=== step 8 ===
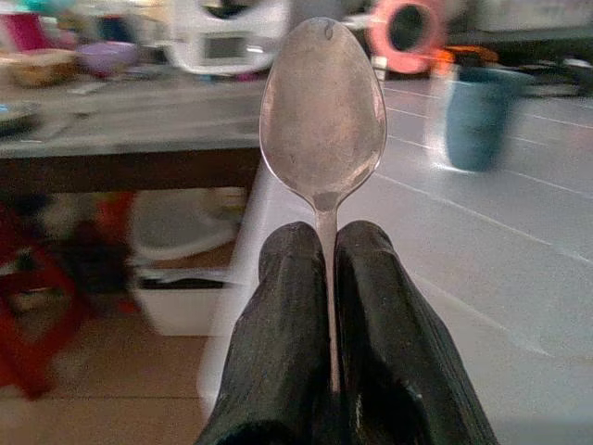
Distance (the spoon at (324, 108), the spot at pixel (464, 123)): 27.0cm
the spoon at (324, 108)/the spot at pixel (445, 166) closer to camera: The spoon at (324, 108)
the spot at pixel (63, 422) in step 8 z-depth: 90.0cm
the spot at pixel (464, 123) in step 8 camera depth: 34.6cm
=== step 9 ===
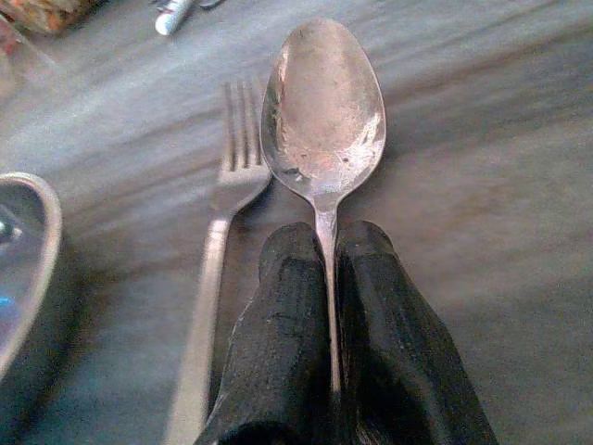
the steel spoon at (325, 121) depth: 12.3cm
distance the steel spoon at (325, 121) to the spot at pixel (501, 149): 5.3cm
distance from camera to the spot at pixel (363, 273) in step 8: 7.3cm
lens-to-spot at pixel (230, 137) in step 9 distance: 15.1cm
